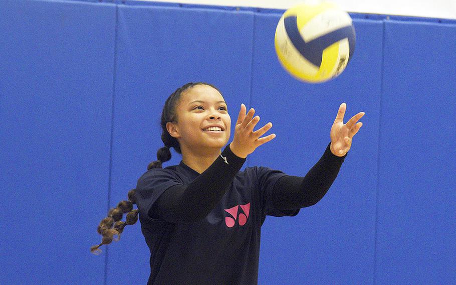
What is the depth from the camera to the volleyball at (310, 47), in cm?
695.2
